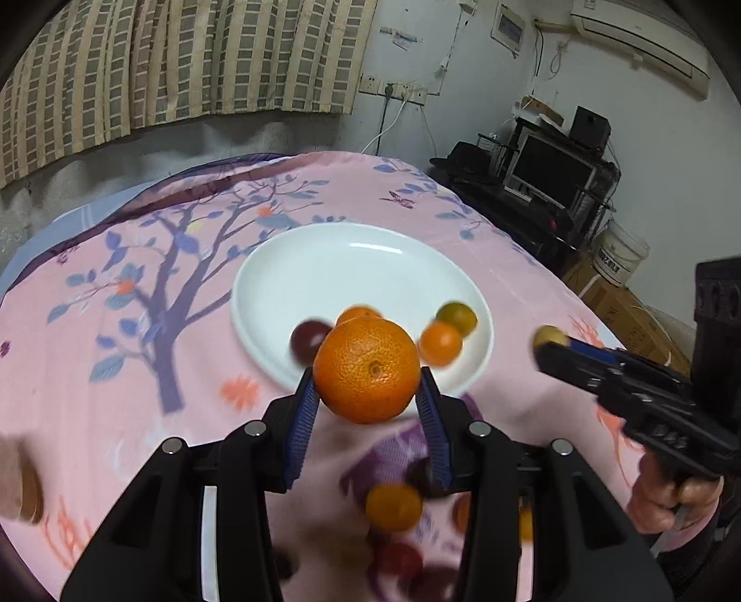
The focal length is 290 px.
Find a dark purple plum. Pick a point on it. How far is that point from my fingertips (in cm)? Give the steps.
Where the fingertips would meet: pixel (366, 379), depth ≈ 13.1 cm
Dark purple plum: pixel (308, 340), depth ≈ 20.4 cm
Ahead = object depth - fingertip depth = 20.4 - 13.1 = 7.3 cm
Right of the fingertips ≈ -4.2 cm
Down from the fingertips ≈ -0.9 cm
Straight-line distance = sqrt(ahead^2 + right^2 + down^2) = sqrt(7.3^2 + (-4.2)^2 + (-0.9)^2) = 8.5 cm
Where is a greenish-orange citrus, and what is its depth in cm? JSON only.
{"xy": [457, 316], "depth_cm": 26.1}
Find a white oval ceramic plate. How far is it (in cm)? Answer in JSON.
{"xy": [324, 264], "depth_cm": 32.9}
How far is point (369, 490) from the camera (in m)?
0.168
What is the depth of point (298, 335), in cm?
20.6
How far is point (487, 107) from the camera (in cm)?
114.8
